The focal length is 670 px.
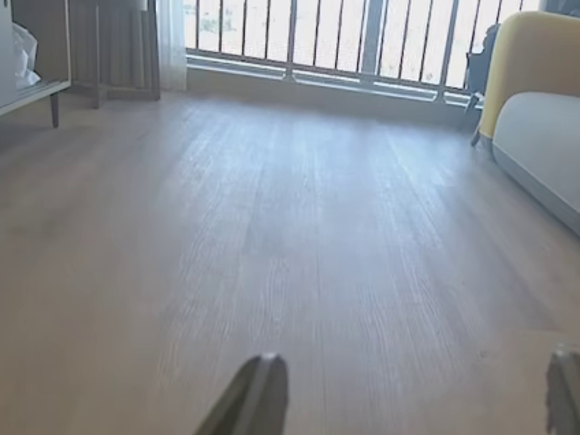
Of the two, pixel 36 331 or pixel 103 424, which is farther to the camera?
pixel 36 331

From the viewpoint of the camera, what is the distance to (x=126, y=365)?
1.126 meters

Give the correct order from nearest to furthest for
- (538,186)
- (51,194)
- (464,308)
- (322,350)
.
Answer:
(322,350)
(464,308)
(51,194)
(538,186)

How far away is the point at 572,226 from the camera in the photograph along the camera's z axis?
6.164ft

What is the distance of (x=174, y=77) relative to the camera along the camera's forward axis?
3338 mm

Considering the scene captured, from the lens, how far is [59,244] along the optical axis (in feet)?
5.170

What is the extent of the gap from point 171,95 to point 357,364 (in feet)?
7.721

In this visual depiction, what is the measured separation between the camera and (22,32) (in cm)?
220.2

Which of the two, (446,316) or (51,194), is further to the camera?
(51,194)

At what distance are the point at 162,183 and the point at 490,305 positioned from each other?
1042mm

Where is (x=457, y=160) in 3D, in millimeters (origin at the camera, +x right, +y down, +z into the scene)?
(674, -236, 2694)

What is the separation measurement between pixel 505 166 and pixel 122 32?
167.0cm

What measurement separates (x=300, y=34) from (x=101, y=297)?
97.80 inches

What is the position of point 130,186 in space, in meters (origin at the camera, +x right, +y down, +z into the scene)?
(-0.424, -0.078, 1.993)

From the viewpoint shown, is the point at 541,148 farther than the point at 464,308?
Yes

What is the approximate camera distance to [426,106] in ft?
11.407

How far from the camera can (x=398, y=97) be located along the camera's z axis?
3.493 m

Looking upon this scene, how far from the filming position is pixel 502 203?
218.6 cm

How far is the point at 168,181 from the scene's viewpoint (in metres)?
2.079

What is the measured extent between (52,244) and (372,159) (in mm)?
1309

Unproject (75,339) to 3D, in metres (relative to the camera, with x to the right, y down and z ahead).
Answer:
(-0.348, 0.206, 1.192)

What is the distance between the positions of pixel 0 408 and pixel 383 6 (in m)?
2.957

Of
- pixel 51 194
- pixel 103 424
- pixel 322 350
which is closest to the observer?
pixel 103 424
